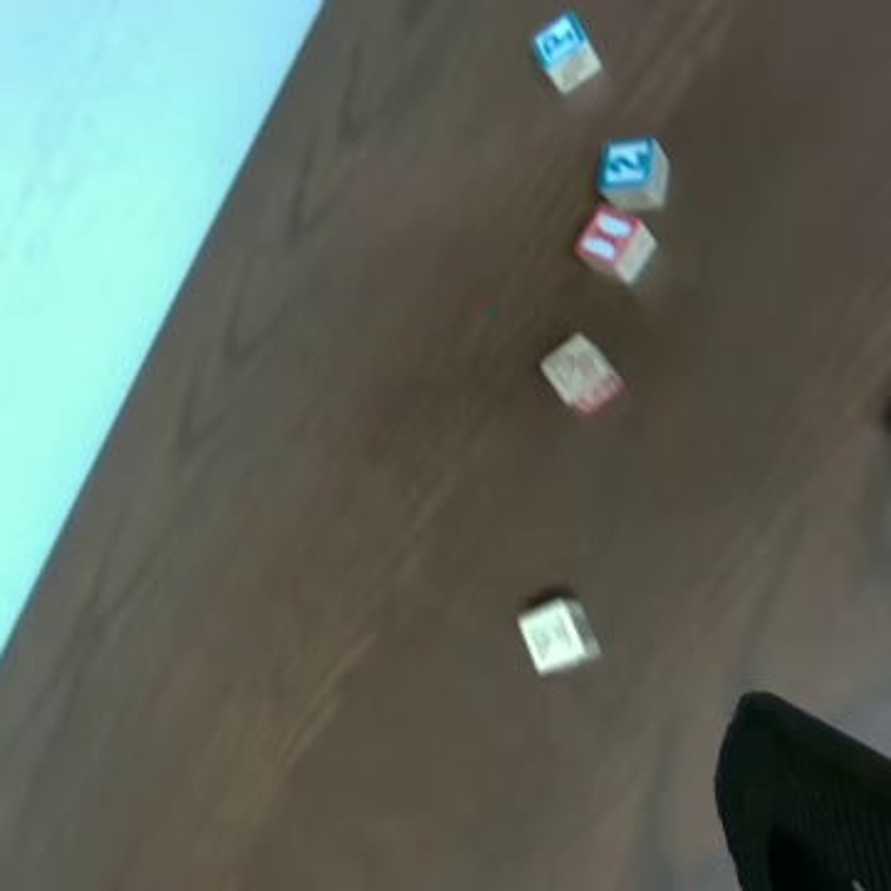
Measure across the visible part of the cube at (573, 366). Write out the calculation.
Actual size ≈ 4.2 cm
Edges: (558, 346), (602, 403)
Apparent size = √((602 − 558)² + (403 − 346)²) = 72 px
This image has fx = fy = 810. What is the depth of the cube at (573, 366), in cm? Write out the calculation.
Depth = focal length × actual size / apparent size = 810 × 4.2 / 72 = 47.2 cm
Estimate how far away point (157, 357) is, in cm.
73.5
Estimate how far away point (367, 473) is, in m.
0.574
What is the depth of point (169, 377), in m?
0.719
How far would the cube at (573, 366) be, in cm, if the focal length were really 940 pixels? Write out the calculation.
Depth = focal length × actual size / apparent size = 940 × 4.2 / 72 = 54.8 cm
